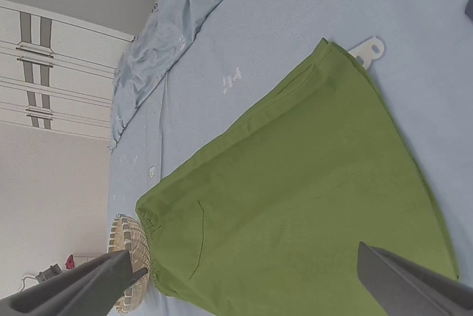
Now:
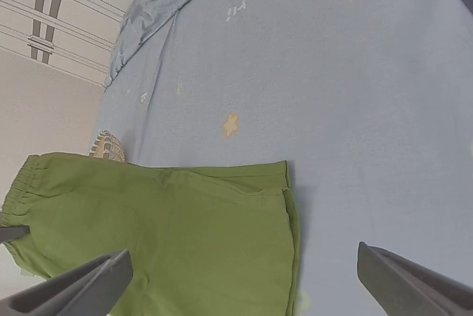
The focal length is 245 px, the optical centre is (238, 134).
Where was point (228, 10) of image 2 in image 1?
[222, 79]
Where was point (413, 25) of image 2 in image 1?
[464, 118]
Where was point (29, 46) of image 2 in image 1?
[28, 116]
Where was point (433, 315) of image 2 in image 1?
on the gripper
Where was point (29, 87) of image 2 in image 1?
[37, 154]
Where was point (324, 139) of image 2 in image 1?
hidden
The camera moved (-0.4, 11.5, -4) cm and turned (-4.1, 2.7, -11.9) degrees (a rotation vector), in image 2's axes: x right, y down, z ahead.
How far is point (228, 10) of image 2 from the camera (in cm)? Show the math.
Same point in image 1: (222, 79)
Lens distortion: too large to triangulate
Depth ≈ 46.7 cm
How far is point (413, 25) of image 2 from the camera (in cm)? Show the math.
Same point in image 1: (464, 118)
Lens distortion: too large to triangulate
Depth ≈ 19.1 cm
